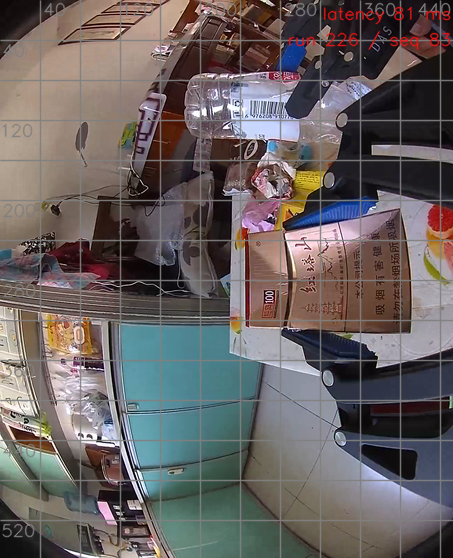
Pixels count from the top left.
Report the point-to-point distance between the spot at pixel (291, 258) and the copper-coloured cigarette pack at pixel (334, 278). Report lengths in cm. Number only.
2.5
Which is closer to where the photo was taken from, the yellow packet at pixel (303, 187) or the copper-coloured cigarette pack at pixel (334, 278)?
copper-coloured cigarette pack
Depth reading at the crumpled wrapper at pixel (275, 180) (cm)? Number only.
25.2
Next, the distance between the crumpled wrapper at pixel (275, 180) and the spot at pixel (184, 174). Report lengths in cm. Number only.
110.5
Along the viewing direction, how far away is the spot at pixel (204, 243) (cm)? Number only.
78.7
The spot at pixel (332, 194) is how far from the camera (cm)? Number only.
7.6
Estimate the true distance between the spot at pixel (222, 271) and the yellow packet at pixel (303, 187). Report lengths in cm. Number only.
67.3
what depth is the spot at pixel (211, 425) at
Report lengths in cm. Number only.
89.2
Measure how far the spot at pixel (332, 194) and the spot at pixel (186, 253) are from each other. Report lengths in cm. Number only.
74.4
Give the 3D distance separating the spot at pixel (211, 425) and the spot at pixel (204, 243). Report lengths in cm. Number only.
87.8
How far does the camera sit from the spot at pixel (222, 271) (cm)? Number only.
90.7
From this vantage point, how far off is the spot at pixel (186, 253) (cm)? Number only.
78.4
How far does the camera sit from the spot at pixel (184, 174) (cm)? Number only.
116.9
